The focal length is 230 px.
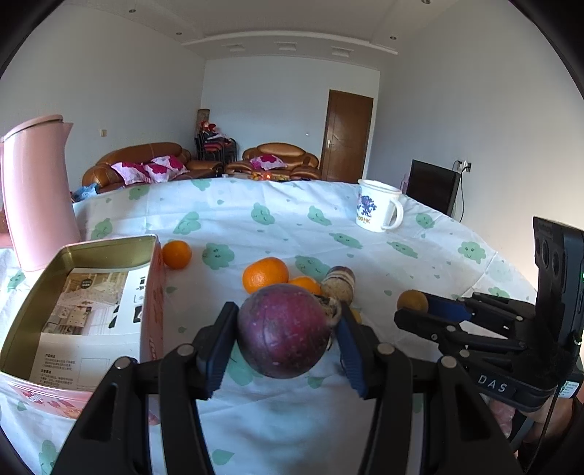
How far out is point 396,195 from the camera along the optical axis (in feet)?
1.335

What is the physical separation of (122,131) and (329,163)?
368.1 cm

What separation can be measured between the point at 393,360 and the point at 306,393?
98mm

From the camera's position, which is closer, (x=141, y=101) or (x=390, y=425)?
(x=390, y=425)

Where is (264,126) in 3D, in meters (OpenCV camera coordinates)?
(-0.422, -2.421, 3.884)

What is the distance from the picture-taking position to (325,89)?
3.458 metres

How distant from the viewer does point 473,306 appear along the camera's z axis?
0.134 m

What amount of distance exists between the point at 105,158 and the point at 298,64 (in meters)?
3.768

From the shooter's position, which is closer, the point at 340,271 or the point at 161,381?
the point at 161,381

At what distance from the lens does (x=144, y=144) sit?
2.401 metres

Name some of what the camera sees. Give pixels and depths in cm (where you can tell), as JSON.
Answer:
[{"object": "open gold tin", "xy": [78, 303]}, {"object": "round purple fruit", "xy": [282, 331], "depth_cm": 9.2}, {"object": "yellow ball", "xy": [412, 301], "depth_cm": 15.3}]

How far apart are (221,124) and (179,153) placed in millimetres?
1331

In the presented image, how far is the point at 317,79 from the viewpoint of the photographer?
3.377 meters

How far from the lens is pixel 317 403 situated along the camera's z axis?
13.0 centimetres

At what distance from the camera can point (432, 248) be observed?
1.277 feet

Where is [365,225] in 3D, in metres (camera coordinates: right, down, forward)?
(0.170, -0.051, 0.454)

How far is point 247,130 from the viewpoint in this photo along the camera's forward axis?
3942 mm

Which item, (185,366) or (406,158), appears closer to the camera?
(185,366)
